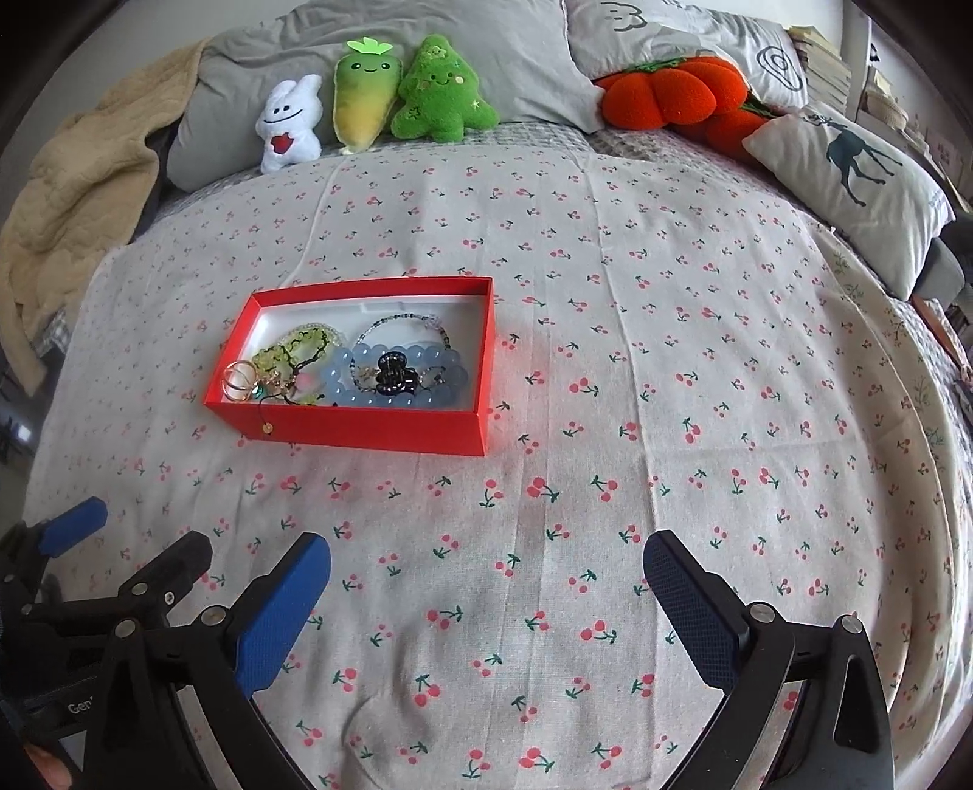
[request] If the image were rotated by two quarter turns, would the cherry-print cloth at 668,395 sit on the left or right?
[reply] left
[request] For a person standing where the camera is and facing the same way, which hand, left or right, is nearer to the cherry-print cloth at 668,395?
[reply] right
